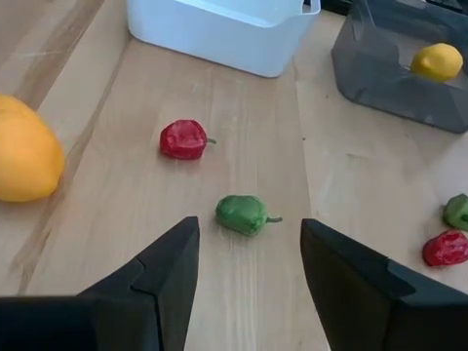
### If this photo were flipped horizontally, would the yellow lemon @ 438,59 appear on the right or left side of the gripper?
left

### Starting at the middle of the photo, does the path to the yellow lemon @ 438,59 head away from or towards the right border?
towards

